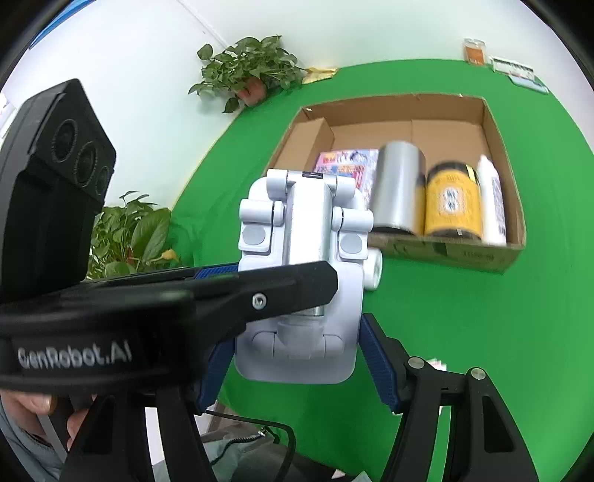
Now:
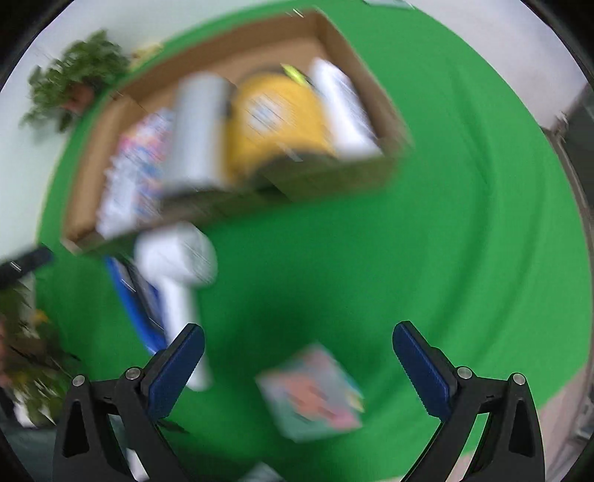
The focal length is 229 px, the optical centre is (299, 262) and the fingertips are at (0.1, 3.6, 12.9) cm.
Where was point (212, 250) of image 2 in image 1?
[382, 270]
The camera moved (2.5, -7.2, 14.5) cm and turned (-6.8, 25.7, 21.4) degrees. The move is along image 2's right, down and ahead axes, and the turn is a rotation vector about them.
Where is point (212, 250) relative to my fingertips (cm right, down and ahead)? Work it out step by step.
In image 1: (382, 270)
Lens distortion: too large to triangulate
Depth by eye ≈ 22.7 cm
Right of the camera ≈ -9.0 cm
Down from the camera ≈ -1.3 cm
Offset = (right, down, depth) - fingertips = (-9.0, -1.3, 22.7) - (0.1, 3.6, 12.9) = (-9.1, -4.9, 9.8) cm
Between the fingers? no
